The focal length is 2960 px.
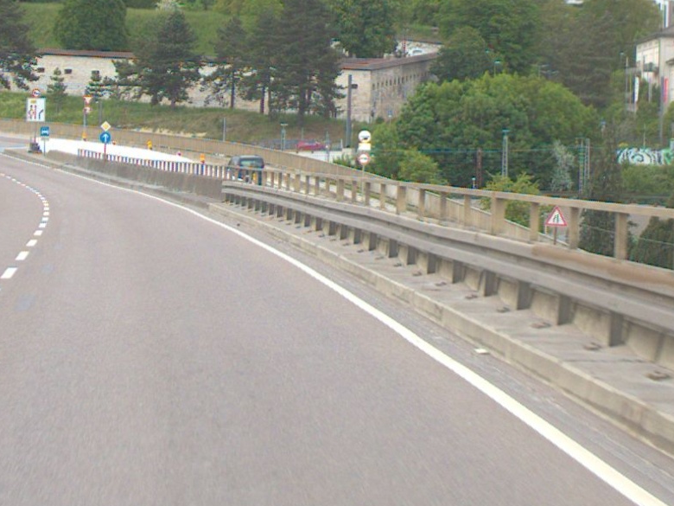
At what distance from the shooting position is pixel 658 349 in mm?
20159

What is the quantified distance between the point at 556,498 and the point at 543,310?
38.9 feet

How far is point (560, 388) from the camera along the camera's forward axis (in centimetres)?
1921

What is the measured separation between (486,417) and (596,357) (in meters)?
2.58

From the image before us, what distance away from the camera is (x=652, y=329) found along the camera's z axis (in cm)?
2047

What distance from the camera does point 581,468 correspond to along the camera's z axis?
14428 mm

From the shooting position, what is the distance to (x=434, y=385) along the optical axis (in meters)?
19.6

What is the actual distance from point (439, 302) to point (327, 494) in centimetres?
1596

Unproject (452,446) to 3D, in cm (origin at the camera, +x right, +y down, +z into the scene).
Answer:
(60, 99, 1540)

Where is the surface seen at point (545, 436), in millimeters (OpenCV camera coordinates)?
(1125, 981, 16090)

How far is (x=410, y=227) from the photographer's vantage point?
3759cm

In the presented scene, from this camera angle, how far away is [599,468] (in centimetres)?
1445

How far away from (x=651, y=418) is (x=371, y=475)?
2718 mm

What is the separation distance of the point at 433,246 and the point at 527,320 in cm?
1157

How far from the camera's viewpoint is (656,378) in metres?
17.8

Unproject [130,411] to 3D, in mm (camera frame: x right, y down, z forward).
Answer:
(-1214, 924, 17370)

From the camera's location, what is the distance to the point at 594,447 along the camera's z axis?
15.4 meters
